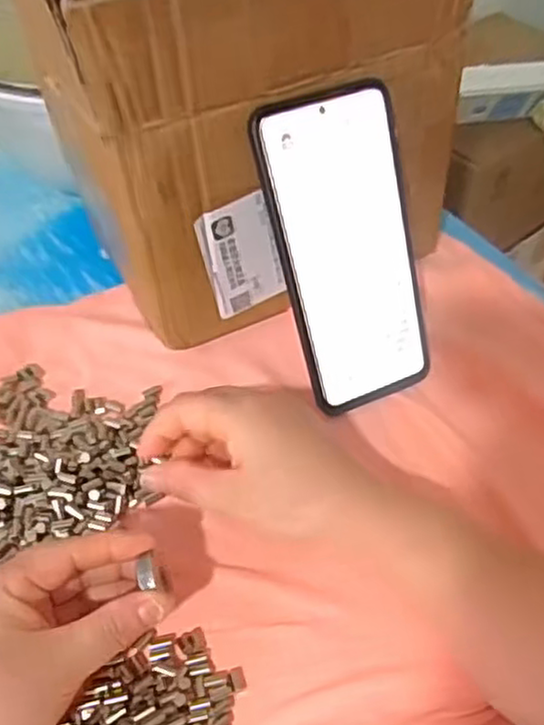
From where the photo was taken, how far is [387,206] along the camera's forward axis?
1.325 feet

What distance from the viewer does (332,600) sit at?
0.34 meters

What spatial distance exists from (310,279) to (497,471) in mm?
153

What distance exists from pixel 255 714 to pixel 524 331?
0.30 metres

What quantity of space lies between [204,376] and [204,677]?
194 mm

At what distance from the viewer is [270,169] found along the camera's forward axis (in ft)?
1.23

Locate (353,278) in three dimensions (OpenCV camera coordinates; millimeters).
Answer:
(48, -42, 406)

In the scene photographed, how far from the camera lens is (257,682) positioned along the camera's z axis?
12.39 inches

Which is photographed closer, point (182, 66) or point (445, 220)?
point (182, 66)

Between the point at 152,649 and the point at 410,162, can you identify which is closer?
the point at 152,649

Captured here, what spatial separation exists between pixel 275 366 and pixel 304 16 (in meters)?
0.18

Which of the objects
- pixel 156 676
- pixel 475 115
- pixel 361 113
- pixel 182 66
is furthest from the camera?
pixel 475 115

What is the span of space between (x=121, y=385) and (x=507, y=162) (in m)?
0.46

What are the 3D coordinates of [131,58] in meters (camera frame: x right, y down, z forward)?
(-0.055, -0.118, 0.331)

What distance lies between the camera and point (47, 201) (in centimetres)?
57.9

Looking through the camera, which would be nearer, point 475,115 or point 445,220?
point 445,220

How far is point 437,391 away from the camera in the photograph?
430mm

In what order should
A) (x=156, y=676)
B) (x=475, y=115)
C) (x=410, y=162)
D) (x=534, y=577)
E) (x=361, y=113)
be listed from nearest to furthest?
(x=534, y=577) → (x=156, y=676) → (x=361, y=113) → (x=410, y=162) → (x=475, y=115)

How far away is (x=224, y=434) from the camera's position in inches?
12.80

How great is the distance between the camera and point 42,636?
274 mm

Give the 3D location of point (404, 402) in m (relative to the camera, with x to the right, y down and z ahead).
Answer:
(0.083, 0.027, 0.424)

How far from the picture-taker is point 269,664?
0.32 m

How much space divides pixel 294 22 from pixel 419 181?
0.14 meters
